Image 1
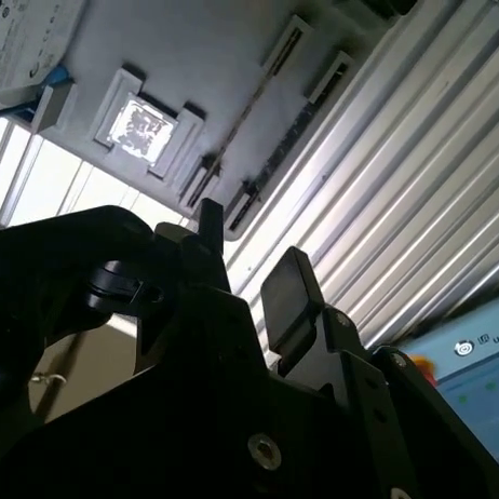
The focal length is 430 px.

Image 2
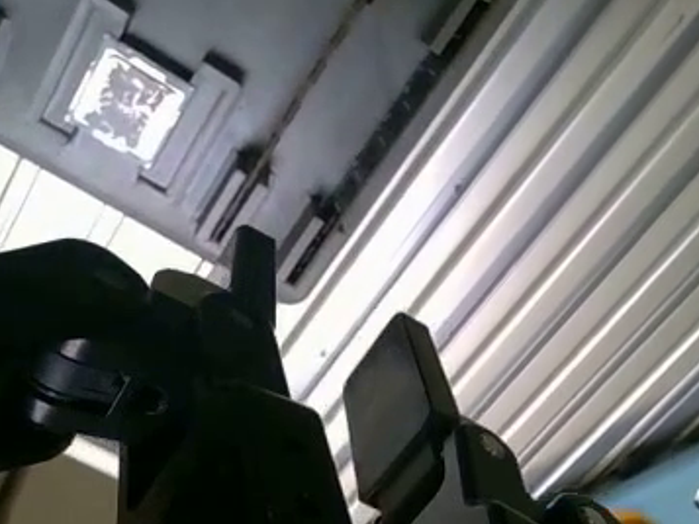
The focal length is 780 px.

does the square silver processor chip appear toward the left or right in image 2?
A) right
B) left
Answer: B
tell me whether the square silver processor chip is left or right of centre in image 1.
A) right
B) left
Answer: B
